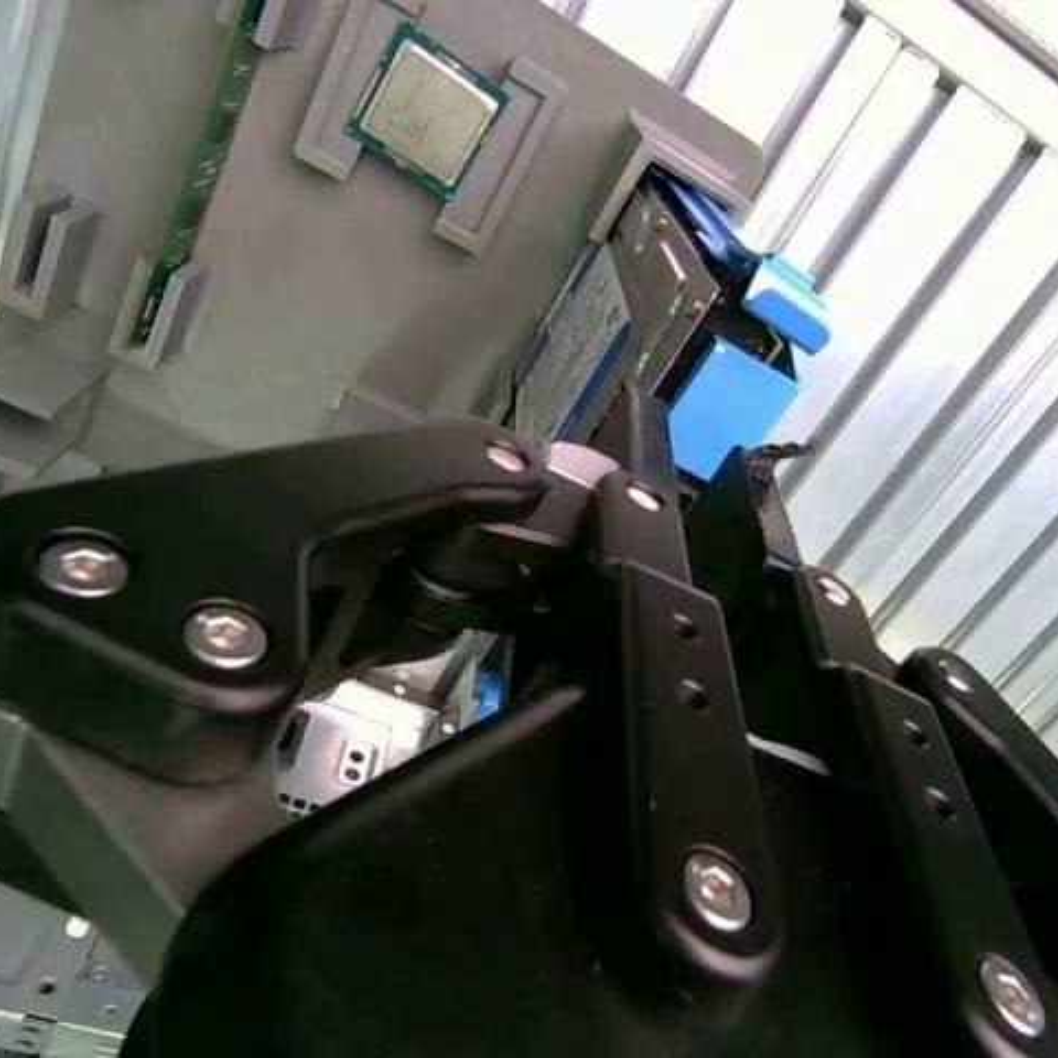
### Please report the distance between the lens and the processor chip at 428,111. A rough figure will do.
That's 0.26 metres.

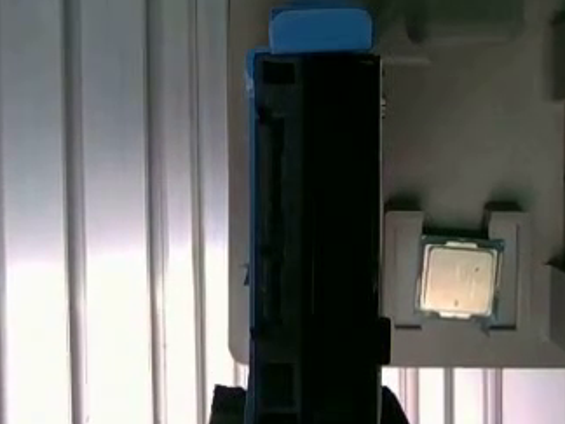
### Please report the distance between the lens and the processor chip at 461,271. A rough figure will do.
That's 0.31 metres.

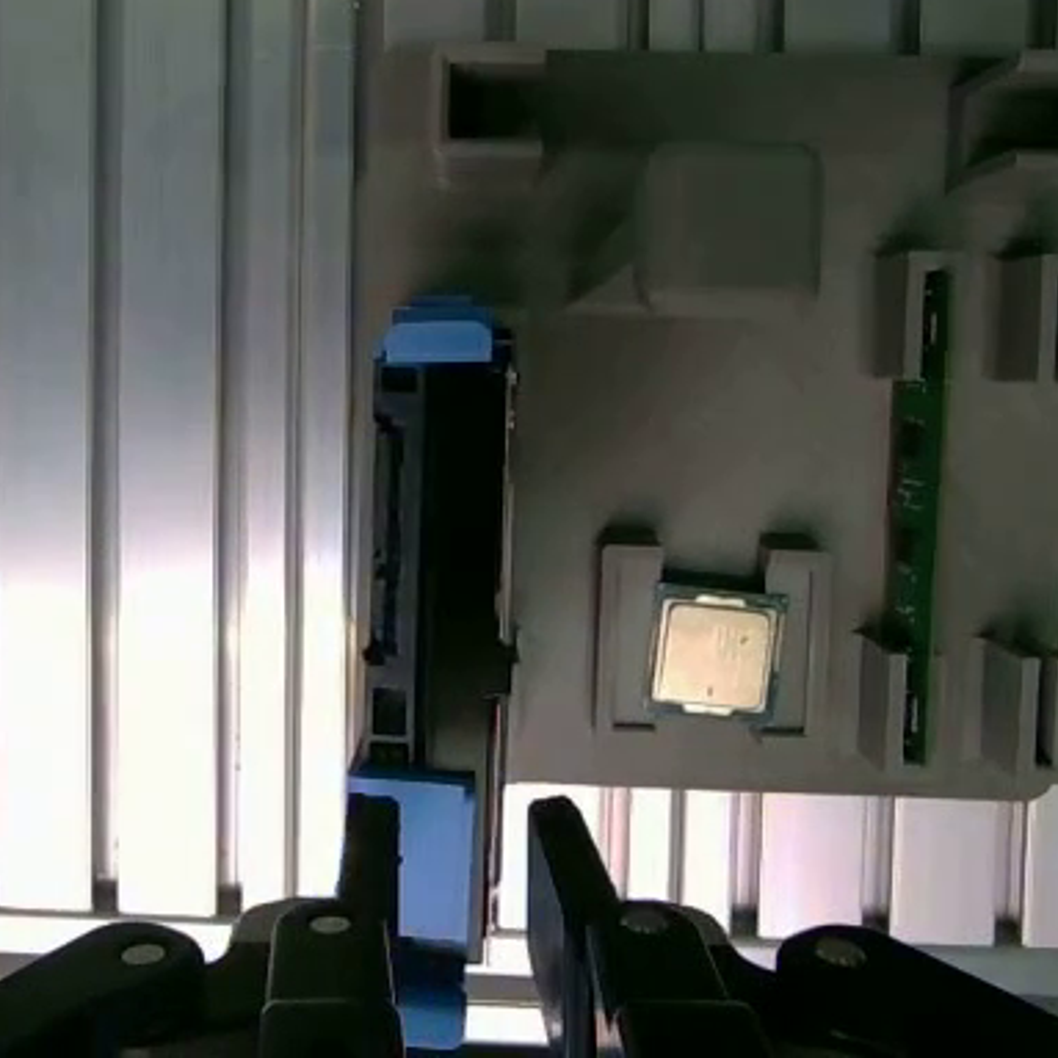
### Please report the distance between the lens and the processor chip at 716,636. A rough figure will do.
That's 0.31 metres.

